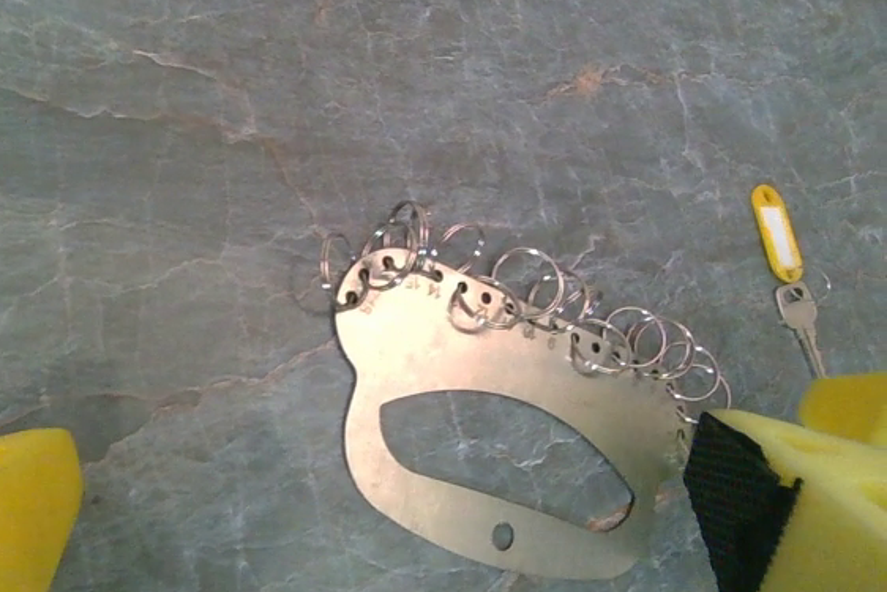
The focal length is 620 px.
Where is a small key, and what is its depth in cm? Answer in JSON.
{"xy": [797, 305], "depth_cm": 29.0}
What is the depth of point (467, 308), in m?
0.209
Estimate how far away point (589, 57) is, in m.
0.276
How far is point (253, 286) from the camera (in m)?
0.179
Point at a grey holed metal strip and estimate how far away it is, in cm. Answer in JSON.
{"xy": [639, 341], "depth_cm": 24.1}
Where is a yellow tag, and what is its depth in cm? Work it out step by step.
Pixel: (769, 207)
Edge pixels: (763, 186), (791, 281)
Size in the image = sqrt((791 - 763)^2 + (281 - 186)^2) = 99 px
Actual size ≈ 4.8 cm
Depth = focal length * actual size / size in the image = 620 * 4.8 / 99 = 30.1 cm
